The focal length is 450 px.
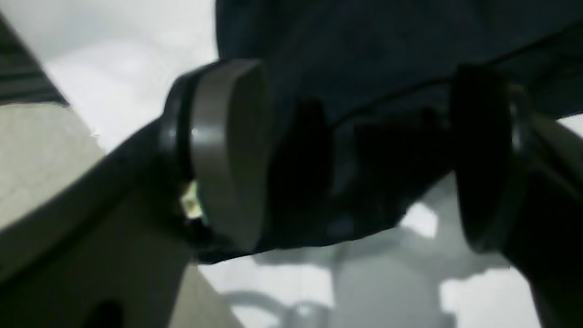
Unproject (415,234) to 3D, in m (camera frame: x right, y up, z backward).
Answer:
(0.075, -0.042, -0.265)

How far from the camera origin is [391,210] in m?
0.255

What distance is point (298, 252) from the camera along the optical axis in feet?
0.927

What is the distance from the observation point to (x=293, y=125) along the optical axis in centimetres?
22.4

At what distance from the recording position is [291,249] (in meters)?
0.282

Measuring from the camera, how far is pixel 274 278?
11.45 inches

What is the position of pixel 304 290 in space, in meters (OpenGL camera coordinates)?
(0.010, -0.078, -0.290)

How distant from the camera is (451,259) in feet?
0.873

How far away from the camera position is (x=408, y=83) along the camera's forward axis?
20.6 centimetres

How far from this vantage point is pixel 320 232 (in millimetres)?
261

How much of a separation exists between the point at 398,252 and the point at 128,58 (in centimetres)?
19.3

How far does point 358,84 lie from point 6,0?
20.3 centimetres

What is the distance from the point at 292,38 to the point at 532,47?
4.50 inches

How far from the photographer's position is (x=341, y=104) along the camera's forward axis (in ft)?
0.697

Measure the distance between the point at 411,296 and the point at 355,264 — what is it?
0.041 m

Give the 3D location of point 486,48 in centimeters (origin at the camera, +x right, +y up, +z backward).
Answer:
(9.3, 5.5, -19.7)

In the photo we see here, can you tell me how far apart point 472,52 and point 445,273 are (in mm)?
140

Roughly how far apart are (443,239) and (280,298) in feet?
0.358
